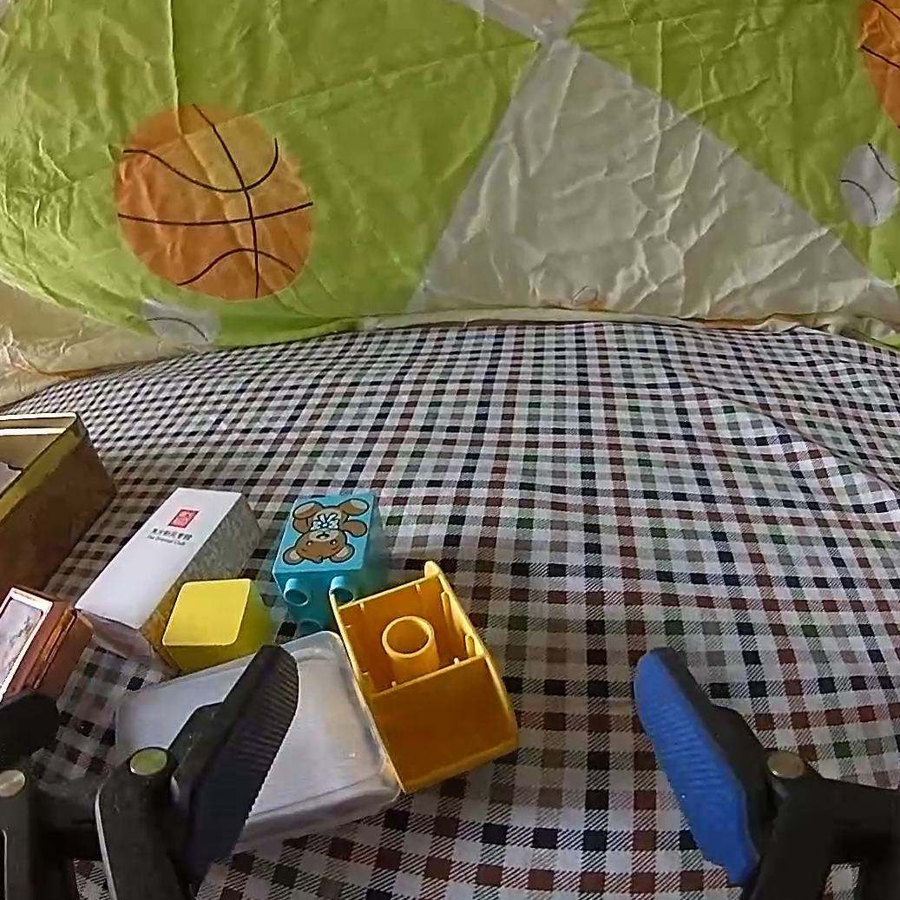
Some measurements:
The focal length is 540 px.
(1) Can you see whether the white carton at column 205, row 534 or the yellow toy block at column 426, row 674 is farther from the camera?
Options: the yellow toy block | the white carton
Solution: the white carton
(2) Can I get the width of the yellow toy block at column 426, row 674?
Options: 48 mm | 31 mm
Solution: 31 mm
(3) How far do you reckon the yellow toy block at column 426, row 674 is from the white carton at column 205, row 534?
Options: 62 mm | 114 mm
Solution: 114 mm
